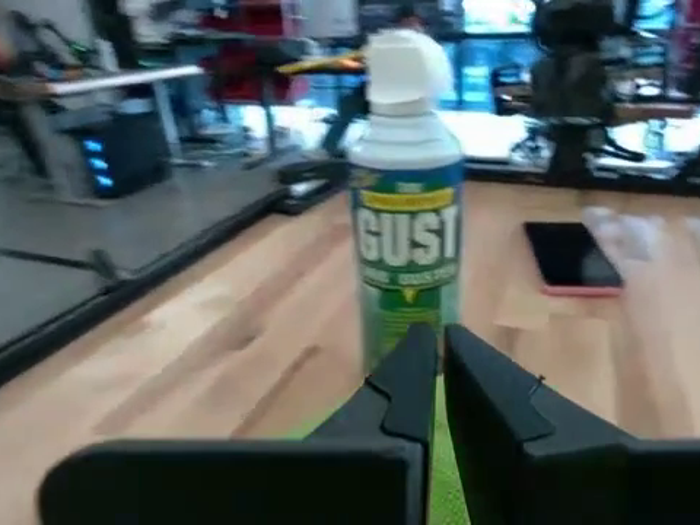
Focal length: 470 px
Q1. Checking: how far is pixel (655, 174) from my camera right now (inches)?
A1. about 23.4 in

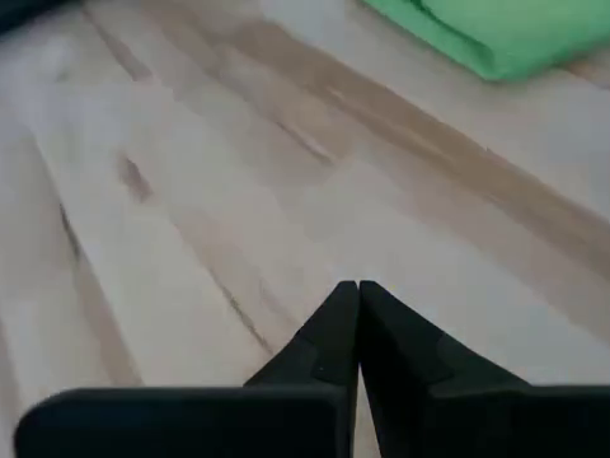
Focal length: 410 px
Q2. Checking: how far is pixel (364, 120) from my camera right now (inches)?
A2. about 8.7 in

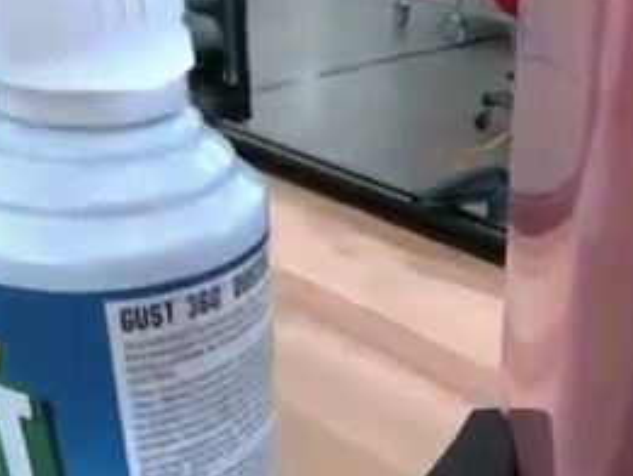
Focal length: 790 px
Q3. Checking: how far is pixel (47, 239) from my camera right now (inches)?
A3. about 6.1 in

